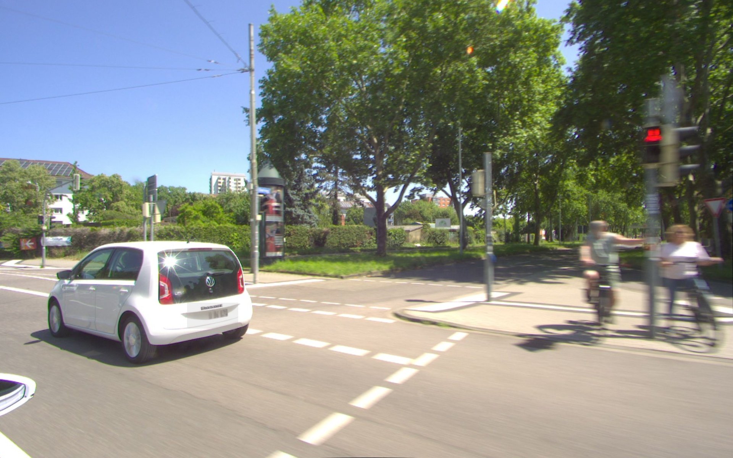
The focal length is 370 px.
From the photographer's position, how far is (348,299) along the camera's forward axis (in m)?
9.90

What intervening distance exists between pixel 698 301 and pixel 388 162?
2353 centimetres

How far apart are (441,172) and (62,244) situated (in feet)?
106

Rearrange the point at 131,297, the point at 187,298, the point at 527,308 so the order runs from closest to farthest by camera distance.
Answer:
1. the point at 187,298
2. the point at 131,297
3. the point at 527,308

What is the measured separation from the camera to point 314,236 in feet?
138

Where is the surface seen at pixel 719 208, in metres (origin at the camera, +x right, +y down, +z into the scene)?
(13.50, -1.02, 14.36)

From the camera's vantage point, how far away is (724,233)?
19.1 meters

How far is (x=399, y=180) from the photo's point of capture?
24.6 meters

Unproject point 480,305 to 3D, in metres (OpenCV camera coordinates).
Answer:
(2.68, 1.58, 8.84)

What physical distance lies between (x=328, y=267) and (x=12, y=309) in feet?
33.7

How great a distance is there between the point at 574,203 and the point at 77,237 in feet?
234

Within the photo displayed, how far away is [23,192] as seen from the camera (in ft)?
206

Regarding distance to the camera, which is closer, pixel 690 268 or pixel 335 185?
pixel 690 268

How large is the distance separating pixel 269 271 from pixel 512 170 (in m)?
40.4

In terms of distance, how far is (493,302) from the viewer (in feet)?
30.2

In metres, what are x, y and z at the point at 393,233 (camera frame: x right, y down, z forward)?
(3.70, -0.39, 52.79)

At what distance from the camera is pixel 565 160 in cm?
4715

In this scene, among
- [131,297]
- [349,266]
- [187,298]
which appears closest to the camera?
[187,298]

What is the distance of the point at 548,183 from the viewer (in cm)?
5440

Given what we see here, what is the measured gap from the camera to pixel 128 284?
4684mm

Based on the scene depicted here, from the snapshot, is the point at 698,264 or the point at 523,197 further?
the point at 523,197

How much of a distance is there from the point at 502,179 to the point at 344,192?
22.1 meters

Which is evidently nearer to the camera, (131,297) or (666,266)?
(131,297)
